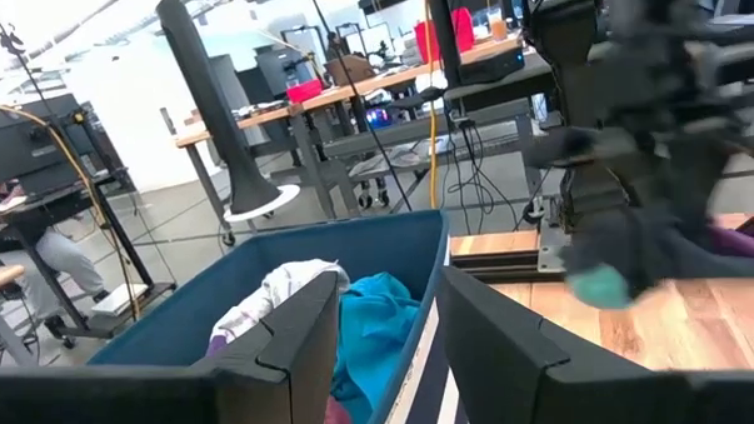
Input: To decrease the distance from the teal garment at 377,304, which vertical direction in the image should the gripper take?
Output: down
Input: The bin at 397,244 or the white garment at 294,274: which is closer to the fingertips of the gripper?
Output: the white garment
